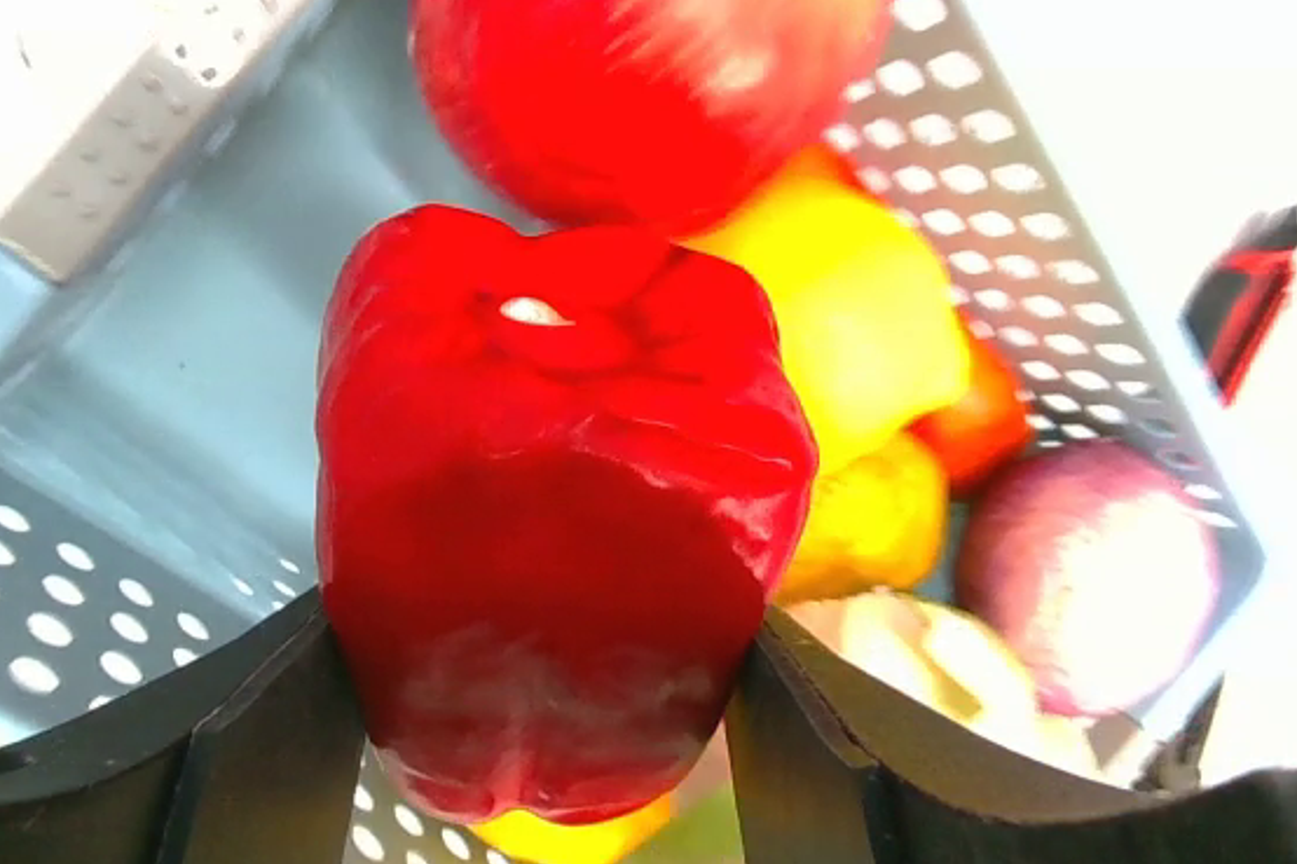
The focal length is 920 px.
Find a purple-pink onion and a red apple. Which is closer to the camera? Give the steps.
Purple-pink onion: at (1092, 572), depth: about 22.6 cm
Red apple: at (647, 24), depth: about 14.8 cm
Depths: 14.8 < 22.6
Closer: red apple
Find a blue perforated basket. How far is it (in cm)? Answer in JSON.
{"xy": [87, 551], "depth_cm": 19.7}
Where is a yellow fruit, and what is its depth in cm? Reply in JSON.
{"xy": [855, 319], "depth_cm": 18.8}
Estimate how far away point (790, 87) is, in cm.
16.6
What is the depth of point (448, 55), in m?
0.16
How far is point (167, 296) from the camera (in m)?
0.20
